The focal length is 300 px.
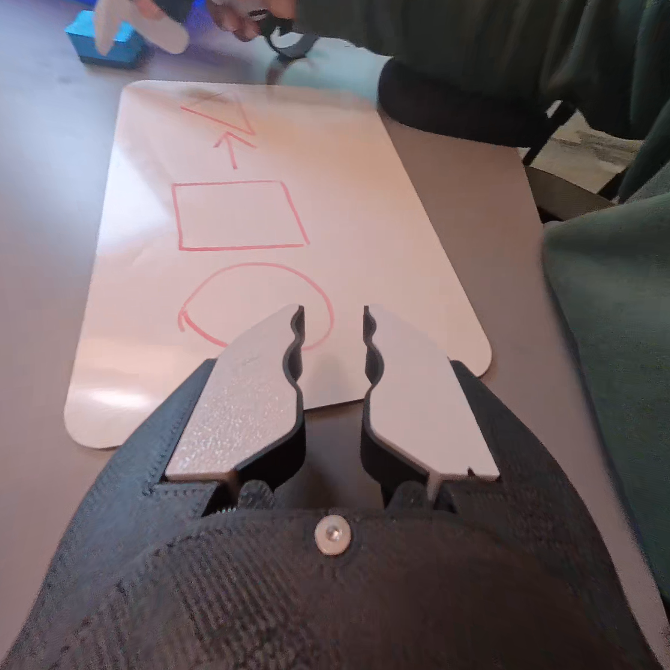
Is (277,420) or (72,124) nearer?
(277,420)

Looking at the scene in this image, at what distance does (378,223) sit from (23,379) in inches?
9.22

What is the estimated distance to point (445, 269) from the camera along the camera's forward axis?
223 millimetres

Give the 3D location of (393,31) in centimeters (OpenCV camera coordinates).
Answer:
(5.2, -26.6, 25.7)

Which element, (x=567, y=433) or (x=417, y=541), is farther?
(x=567, y=433)

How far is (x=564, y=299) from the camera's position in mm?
212

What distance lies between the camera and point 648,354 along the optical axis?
163 millimetres

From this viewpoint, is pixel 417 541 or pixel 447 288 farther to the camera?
pixel 447 288

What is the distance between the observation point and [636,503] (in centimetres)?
15.3

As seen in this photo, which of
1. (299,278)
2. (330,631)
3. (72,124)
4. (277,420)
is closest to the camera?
(330,631)

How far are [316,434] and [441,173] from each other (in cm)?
25.9

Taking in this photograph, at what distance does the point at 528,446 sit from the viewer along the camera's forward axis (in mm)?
70

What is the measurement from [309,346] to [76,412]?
0.388 feet

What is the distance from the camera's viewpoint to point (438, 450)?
0.069 metres

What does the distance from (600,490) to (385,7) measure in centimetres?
37.9

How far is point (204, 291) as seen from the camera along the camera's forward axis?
18.6cm

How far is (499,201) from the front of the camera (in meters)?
0.270

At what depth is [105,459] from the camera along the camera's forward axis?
141 millimetres

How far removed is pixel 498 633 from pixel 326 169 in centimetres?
28.3

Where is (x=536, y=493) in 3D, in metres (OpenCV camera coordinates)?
(0.040, 0.031, 0.061)

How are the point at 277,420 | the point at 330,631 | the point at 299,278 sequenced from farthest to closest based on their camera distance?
the point at 299,278 > the point at 277,420 > the point at 330,631

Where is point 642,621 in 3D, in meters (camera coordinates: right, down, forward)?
(0.141, 0.130, 0.141)

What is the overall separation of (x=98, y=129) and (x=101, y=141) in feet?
0.053
